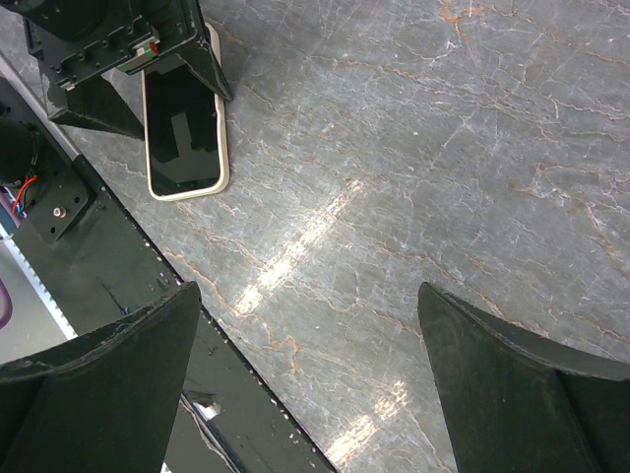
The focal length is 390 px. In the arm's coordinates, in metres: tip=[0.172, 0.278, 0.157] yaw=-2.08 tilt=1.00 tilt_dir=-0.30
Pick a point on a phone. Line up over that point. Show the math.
Phone: pixel (184, 113)
Spot straight below the gripper: (368, 283)
Error right in the picture ≈ -0.153 m
Error up in the picture ≈ 0.146 m
Picture right, in the arm's axes = (cos(yaw), sin(yaw)) = (cos(-2.08), sin(-2.08)) = (-0.487, -0.873)
Picture up, in the arm's axes = (-sin(yaw), cos(yaw)) = (0.873, -0.487)
Move = error right × picture right + error up × picture up = -0.153 × (-0.487, -0.873) + 0.146 × (0.873, -0.487) = (0.202, 0.062) m
Target = tip + move = (0.172, 0.278) + (0.202, 0.062) = (0.374, 0.340) m
Length of the move = √(0.202² + 0.062²) = 0.211 m
Lined up already (within 0.02 m)? 0.211 ≥ 0.02, so no
